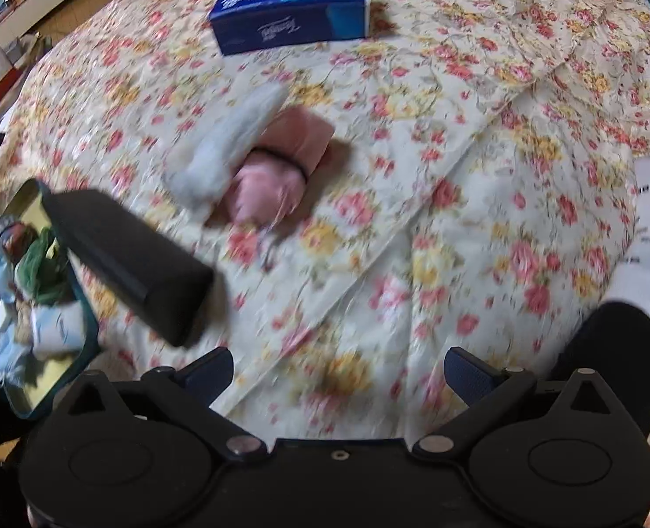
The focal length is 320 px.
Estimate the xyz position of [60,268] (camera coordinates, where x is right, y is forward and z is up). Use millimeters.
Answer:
(-288, 270, -3)

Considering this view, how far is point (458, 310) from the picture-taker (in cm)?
20.0

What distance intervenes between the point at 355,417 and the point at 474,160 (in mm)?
204

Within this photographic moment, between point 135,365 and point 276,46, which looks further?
point 276,46

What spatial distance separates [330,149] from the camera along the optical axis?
235 millimetres

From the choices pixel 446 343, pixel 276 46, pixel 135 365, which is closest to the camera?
pixel 446 343

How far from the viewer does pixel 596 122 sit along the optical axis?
25.6cm

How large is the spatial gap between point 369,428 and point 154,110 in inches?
13.11

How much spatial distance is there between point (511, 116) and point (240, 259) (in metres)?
0.26

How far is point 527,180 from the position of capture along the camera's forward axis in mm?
219

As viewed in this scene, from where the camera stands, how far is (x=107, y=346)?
246 millimetres

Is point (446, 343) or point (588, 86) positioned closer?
point (446, 343)

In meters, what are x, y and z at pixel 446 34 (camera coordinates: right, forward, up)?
(0.128, 0.276, 0.252)

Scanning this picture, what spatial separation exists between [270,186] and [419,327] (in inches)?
4.97

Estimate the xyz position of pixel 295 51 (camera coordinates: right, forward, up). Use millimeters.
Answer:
(-32, 277, 210)

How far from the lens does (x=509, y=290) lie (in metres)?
0.20

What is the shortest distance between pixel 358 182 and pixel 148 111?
0.23m

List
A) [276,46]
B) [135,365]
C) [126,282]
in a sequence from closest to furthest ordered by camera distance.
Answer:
1. [126,282]
2. [135,365]
3. [276,46]

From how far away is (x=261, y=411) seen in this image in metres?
0.20

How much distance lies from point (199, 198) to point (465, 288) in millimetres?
180

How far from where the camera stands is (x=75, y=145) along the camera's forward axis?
274 millimetres

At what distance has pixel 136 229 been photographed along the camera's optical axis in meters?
0.21

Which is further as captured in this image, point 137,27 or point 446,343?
point 137,27
